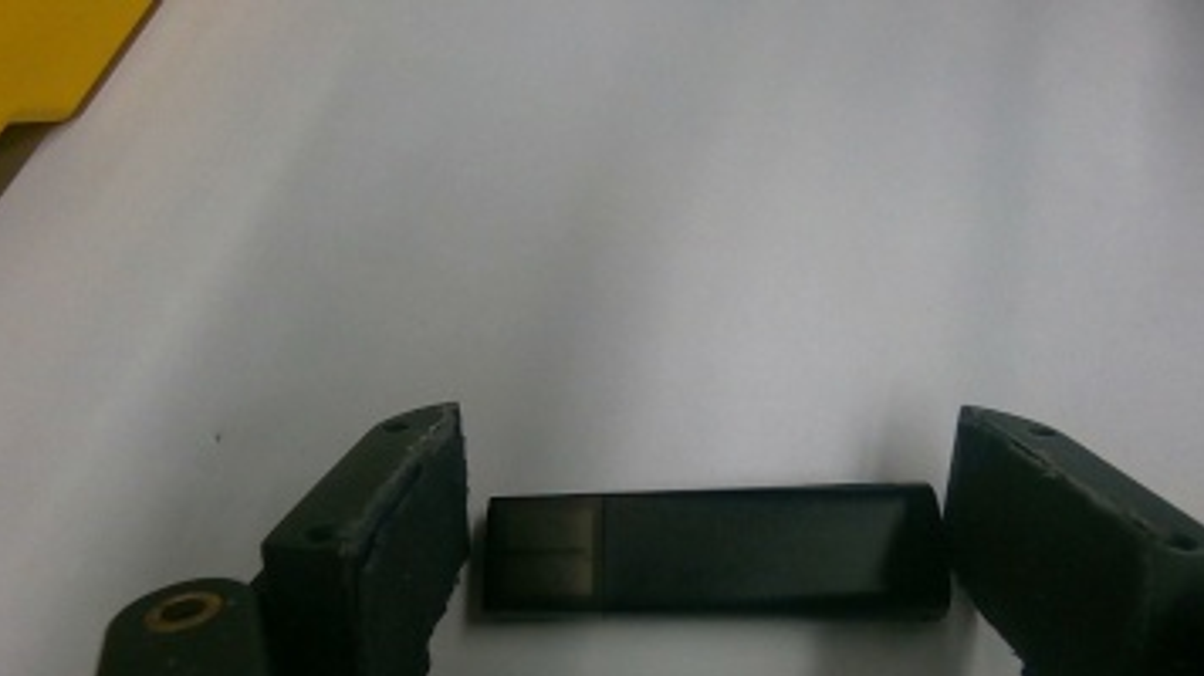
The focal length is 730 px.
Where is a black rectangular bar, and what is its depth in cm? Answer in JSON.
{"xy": [813, 549], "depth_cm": 9.6}
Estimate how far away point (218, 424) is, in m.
0.113
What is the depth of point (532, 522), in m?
0.098
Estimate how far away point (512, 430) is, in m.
0.112
